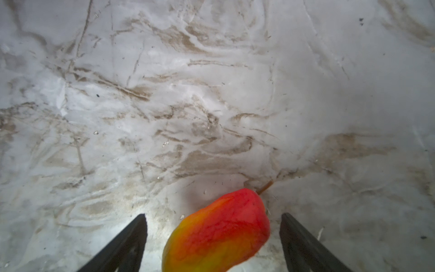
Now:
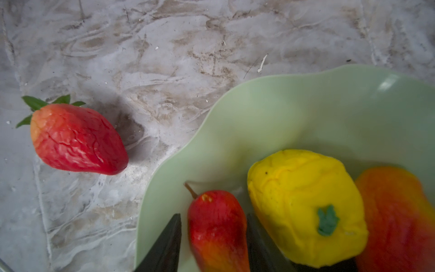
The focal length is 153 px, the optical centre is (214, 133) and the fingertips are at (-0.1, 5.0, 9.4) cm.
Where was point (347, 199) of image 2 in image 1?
out of view
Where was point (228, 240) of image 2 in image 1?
out of view
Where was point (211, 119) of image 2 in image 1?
out of view
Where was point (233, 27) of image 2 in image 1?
[278, 191]
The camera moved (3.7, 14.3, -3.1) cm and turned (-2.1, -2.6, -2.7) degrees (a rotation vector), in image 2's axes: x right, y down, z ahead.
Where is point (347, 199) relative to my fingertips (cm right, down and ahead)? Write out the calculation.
In image 1: out of view, so can't triangulate
Depth: about 7.8 cm
Right of the camera: about 6.8 cm
Down from the camera: about 3.1 cm
From the fingertips = (right, down, depth) - fingertips = (6.8, 3.1, 7.8) - (-0.1, 5.0, 9.4) = (6.9, -1.9, -1.6) cm
Between the fingers? no
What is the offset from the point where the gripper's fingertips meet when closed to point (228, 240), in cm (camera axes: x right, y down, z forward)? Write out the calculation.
In image 1: out of view, so can't triangulate
Depth: about 8.6 cm
Right of the camera: about 0.8 cm
Down from the camera: about 5.6 cm
From the fingertips = (right, down, depth) - fingertips = (0.8, 5.6, 8.6) - (-0.1, 5.0, 9.4) = (0.9, 0.6, -0.8) cm
Between the fingers? yes
